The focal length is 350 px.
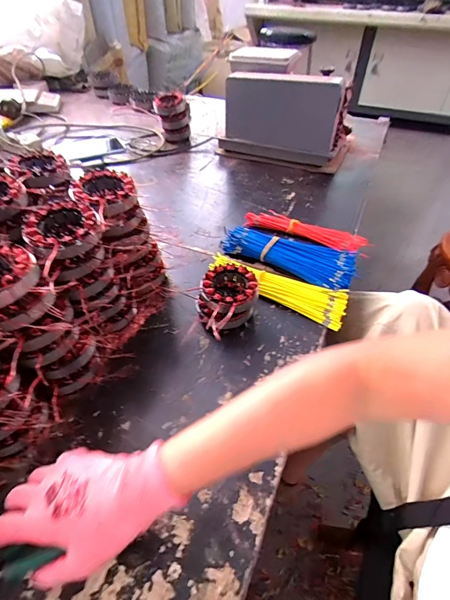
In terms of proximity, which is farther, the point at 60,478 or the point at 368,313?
the point at 368,313

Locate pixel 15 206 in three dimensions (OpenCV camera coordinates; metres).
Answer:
(-0.288, -0.129, 0.479)

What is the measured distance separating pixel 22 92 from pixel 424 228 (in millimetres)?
1695

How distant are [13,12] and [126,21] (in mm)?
580

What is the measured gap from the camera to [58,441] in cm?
42.0

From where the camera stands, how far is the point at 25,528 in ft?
0.91

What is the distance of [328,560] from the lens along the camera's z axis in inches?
30.87

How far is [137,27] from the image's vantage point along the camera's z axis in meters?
1.89

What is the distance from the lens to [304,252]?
628 millimetres

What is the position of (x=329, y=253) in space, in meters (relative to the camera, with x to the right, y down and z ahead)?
(0.188, -0.084, 0.628)

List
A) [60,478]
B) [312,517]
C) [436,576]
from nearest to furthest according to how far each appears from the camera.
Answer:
[60,478] → [436,576] → [312,517]

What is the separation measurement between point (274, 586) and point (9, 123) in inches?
58.86

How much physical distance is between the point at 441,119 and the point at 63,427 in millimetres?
2673

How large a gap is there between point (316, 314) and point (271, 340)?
0.288ft

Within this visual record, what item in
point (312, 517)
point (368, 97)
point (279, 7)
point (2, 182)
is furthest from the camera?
point (368, 97)

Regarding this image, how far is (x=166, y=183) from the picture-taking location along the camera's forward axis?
878 millimetres

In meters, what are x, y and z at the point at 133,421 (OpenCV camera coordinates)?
(-0.116, 0.154, 0.444)

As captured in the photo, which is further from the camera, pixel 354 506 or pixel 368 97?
pixel 368 97

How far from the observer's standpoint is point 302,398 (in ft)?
0.96

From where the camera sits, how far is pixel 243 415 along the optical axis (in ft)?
0.95

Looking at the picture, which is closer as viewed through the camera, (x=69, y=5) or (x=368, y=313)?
(x=368, y=313)

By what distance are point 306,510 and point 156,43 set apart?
2.36m

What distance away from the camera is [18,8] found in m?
1.44
